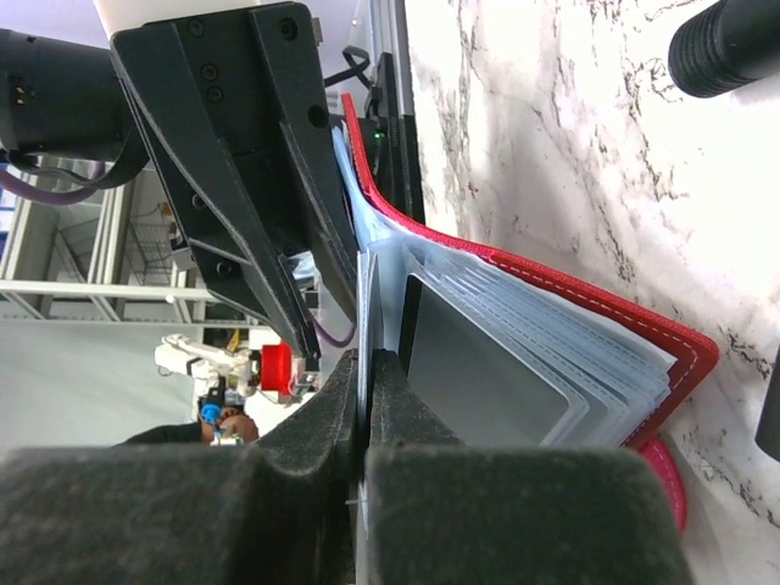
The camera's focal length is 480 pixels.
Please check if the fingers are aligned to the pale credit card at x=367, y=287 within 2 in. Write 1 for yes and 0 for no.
1

